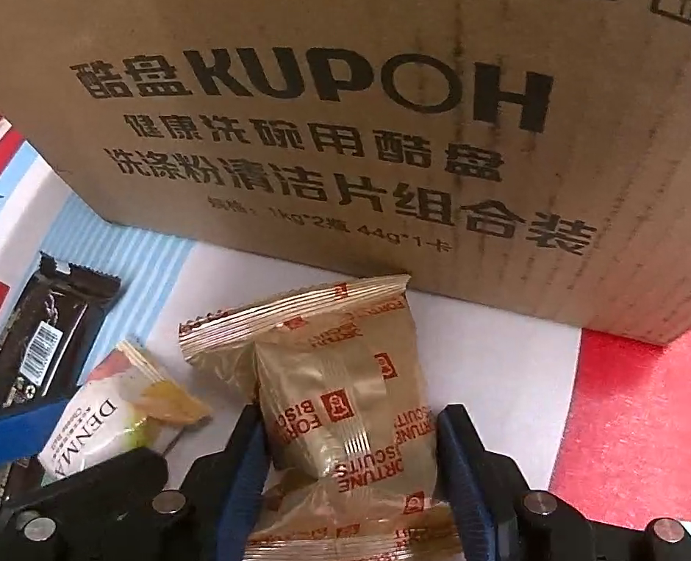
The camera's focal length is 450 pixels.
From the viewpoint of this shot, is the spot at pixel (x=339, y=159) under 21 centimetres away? Yes
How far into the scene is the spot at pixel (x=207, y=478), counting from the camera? 8 centimetres
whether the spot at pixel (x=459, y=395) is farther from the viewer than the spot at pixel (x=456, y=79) Yes
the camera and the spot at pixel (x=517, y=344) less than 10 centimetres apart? No
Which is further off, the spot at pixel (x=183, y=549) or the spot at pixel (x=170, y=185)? The spot at pixel (x=170, y=185)
